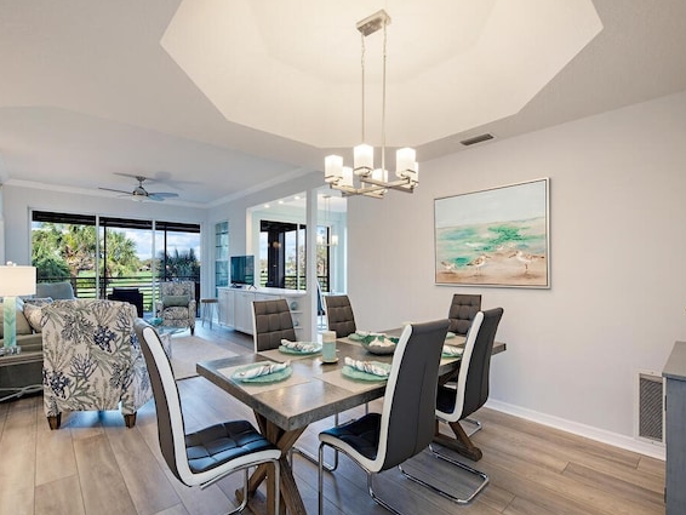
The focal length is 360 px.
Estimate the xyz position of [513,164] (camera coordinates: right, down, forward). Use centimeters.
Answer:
(158, -86, 336)

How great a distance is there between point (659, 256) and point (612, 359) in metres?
0.85

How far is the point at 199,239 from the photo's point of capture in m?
8.85

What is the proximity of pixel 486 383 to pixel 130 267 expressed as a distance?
7902 millimetres

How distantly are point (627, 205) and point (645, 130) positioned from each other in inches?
21.8

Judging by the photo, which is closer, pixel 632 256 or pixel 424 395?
pixel 424 395

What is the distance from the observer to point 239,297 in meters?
6.71

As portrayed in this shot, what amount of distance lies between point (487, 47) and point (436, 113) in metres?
0.65

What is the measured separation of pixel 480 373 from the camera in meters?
2.25

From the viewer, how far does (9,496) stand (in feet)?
6.64

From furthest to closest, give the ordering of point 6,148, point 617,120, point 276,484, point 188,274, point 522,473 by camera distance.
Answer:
point 188,274 → point 6,148 → point 617,120 → point 522,473 → point 276,484

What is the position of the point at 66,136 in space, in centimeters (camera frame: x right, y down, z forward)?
(-334, -146, 434)

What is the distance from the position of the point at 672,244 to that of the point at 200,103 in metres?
3.56

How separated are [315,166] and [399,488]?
3.37 m

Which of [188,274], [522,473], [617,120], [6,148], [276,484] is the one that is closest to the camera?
[276,484]

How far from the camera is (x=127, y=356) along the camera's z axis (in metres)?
2.95

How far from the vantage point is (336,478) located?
2243 mm

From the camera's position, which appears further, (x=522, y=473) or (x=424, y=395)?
(x=522, y=473)

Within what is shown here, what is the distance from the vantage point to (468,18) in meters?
2.48

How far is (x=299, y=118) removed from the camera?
3.34m

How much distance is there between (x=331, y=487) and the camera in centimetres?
214

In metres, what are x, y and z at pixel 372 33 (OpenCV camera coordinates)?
(0.20, -1.51, 2.46)

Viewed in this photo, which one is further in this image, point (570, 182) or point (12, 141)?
point (12, 141)
